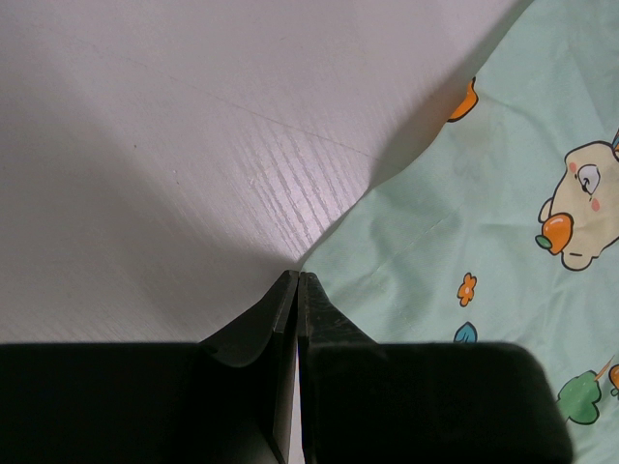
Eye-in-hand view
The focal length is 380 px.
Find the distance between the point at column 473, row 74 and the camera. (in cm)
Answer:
16.5 centimetres from the camera.
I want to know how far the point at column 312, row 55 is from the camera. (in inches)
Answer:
Maybe 5.3 inches.
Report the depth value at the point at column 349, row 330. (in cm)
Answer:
8.7 centimetres.
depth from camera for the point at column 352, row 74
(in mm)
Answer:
143 millimetres.
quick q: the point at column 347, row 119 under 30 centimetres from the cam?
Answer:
yes
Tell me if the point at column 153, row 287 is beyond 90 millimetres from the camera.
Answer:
yes
